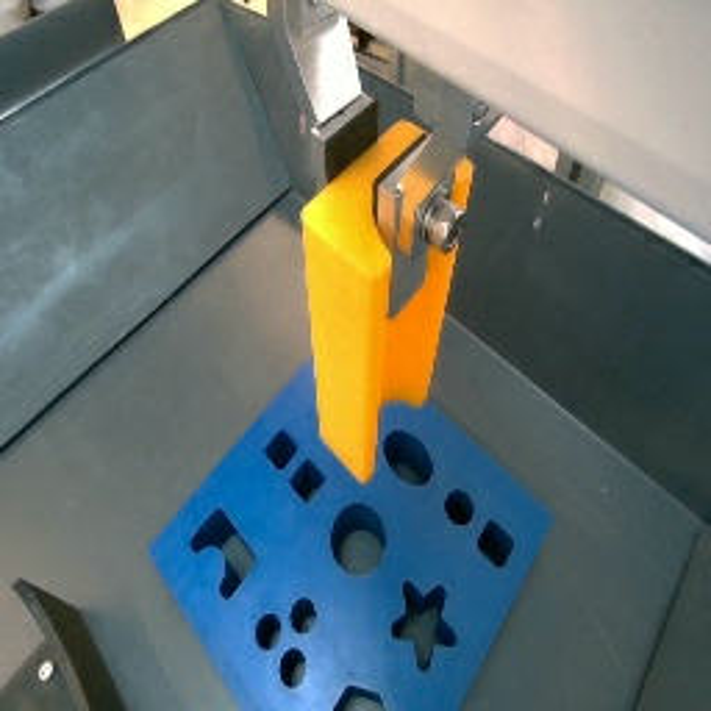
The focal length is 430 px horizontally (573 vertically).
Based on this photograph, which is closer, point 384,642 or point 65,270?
point 384,642

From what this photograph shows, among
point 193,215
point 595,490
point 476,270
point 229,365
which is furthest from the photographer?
point 193,215

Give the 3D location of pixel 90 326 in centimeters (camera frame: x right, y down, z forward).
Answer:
(-28.8, -2.4, 48.2)

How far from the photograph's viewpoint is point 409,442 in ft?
1.25

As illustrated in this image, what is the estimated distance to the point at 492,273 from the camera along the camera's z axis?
43.4cm

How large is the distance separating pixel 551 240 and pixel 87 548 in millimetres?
470

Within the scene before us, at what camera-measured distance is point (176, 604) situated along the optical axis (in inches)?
14.53

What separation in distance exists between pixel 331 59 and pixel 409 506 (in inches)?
10.86

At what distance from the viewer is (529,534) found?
1.081ft

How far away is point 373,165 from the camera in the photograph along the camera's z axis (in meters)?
0.13

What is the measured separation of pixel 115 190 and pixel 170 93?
115mm

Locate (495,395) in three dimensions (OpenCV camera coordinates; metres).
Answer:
(0.151, 0.031, 0.442)

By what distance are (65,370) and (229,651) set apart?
1.029ft

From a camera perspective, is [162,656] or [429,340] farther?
[162,656]

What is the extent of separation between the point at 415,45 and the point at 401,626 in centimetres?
32.3

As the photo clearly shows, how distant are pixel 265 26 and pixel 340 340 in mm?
484

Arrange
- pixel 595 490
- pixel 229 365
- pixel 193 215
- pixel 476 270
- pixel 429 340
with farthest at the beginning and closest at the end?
pixel 193 215 → pixel 229 365 → pixel 476 270 → pixel 595 490 → pixel 429 340

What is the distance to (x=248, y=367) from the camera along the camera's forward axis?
1.554 ft

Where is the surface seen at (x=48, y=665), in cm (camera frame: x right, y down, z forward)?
(-24.3, 18.9, 34.9)

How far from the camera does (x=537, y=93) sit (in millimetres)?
67

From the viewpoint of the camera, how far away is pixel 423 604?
0.33m

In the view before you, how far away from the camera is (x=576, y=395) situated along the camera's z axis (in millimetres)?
417

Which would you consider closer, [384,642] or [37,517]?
[384,642]
